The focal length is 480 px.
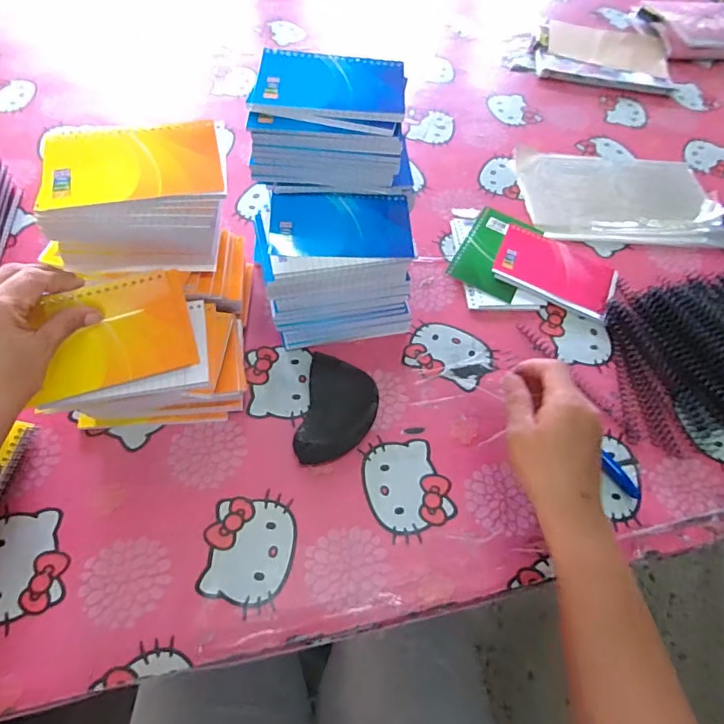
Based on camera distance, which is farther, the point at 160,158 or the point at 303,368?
the point at 303,368

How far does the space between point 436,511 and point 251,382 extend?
20.7 cm

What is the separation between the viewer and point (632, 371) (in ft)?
1.676

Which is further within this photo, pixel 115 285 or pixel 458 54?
pixel 458 54

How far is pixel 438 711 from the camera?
1.465 ft

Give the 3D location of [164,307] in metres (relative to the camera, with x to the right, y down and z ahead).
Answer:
(-0.156, -0.043, 0.365)

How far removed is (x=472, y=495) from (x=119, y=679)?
307 mm

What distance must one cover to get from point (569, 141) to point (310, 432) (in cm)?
58.8

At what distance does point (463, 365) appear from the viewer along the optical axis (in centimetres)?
49.7

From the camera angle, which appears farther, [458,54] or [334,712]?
[458,54]

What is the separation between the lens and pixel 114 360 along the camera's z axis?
36.3cm

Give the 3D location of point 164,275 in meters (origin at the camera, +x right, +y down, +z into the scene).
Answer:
(-0.155, -0.068, 0.360)

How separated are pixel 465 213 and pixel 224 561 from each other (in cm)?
47.3

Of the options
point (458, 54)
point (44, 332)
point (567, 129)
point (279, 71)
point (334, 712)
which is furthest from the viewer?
point (458, 54)

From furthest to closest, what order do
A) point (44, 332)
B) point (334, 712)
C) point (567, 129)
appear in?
point (567, 129) → point (334, 712) → point (44, 332)

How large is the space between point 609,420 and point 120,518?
0.454 meters

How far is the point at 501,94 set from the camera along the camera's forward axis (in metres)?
0.741

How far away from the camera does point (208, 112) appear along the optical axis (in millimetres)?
747

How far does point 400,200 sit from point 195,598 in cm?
38.9

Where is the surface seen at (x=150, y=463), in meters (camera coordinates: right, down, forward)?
(-0.187, 0.089, 0.416)

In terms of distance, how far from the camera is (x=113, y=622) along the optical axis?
1.183 feet

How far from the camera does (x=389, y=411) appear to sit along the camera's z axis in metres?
0.465

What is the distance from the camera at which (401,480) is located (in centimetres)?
43.7
